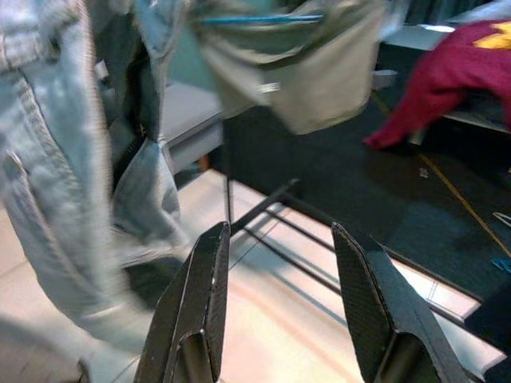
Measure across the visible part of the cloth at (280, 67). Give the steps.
Real size ≈ 29.5 cm
Edges: (209, 67), (373, 67)
Apparent size = 373 - 209 = 164 px
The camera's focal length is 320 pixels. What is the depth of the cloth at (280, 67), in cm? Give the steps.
Depth = focal length × real size / apparent size = 320 × 29.5 / 164 = 57.6 cm
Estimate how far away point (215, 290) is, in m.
0.08
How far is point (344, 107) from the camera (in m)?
0.60
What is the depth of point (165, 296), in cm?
7.7
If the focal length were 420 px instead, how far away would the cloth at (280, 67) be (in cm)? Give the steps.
Depth = focal length × real size / apparent size = 420 × 29.5 / 164 = 75.5 cm
